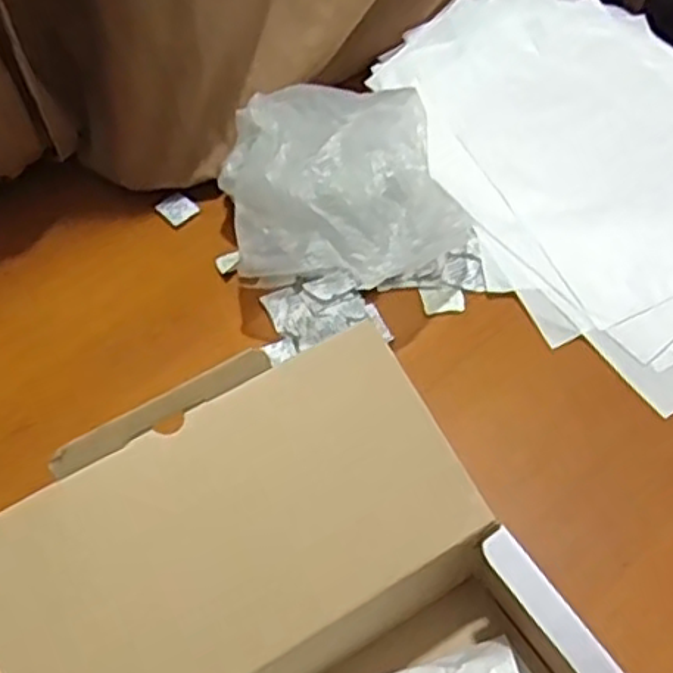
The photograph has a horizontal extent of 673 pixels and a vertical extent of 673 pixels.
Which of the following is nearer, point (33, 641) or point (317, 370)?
point (33, 641)

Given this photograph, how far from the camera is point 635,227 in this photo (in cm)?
70.8

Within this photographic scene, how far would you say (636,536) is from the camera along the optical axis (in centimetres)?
60.2

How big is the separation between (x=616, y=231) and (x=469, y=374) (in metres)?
0.18

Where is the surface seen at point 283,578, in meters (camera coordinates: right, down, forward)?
(-0.031, 0.140, 0.477)

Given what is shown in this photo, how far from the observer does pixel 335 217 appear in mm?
613

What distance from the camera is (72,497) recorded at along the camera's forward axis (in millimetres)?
452

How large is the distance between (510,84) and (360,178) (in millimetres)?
263

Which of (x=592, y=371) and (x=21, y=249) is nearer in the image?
(x=592, y=371)

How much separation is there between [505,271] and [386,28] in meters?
0.28

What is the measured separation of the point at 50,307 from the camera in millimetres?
697

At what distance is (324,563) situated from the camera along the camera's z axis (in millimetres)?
482

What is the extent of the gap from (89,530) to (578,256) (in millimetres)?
446

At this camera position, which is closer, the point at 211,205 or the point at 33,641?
the point at 33,641

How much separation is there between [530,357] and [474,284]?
7.9 centimetres

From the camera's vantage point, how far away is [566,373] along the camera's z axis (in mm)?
659

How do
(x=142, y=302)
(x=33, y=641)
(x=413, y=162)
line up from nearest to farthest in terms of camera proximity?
(x=33, y=641) < (x=413, y=162) < (x=142, y=302)

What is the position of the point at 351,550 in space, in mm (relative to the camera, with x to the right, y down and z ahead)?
(9, 125, 483)

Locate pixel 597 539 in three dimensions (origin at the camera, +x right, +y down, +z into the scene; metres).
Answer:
(0.192, 0.150, 0.611)

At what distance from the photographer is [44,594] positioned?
1.438 ft

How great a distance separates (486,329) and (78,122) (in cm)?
40.1

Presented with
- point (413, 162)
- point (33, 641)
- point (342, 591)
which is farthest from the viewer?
point (413, 162)

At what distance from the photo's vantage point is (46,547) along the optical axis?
44.3 centimetres
